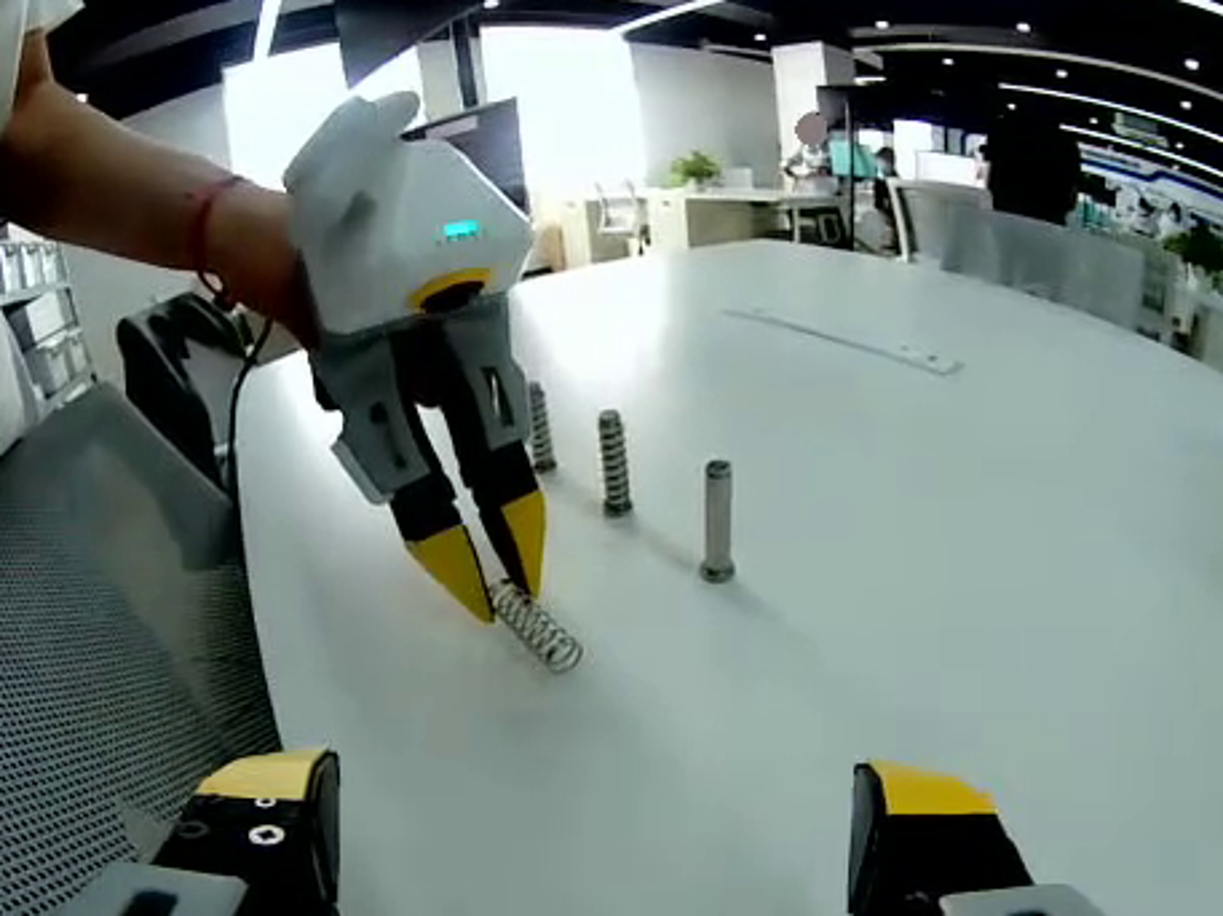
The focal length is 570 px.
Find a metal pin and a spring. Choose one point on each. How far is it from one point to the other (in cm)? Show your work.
Metal pin: pixel (718, 475), depth ≈ 23.2 cm
Spring: pixel (520, 614), depth ≈ 23.4 cm
Gap in the image plane ≈ 10.1 cm
Depth gap = 23.4 - 23.2 = 0.2 cm
Total distance = sqrt(gap in the image plane^2 + depth gap^2) = sqrt(10.1^2 + 0.2^2) = 10.1 cm
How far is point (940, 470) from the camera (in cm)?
31.6
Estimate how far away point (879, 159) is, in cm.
309.8
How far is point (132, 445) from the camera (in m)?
0.31
